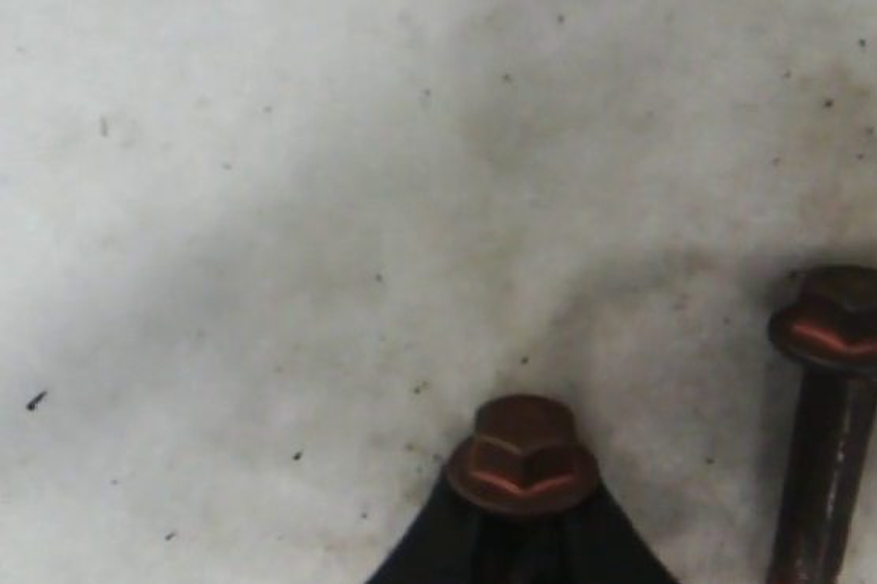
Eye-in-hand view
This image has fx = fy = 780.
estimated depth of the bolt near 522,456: 10 centimetres
